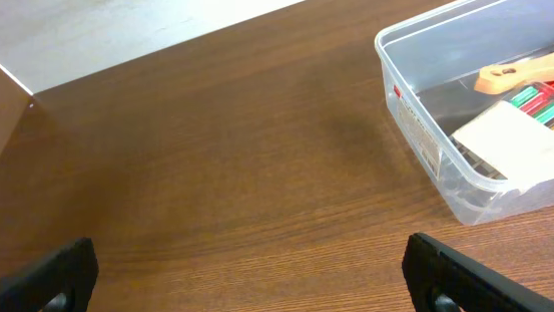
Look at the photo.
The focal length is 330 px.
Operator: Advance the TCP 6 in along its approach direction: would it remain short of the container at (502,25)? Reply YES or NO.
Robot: YES
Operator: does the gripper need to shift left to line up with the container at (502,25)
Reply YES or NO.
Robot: NO
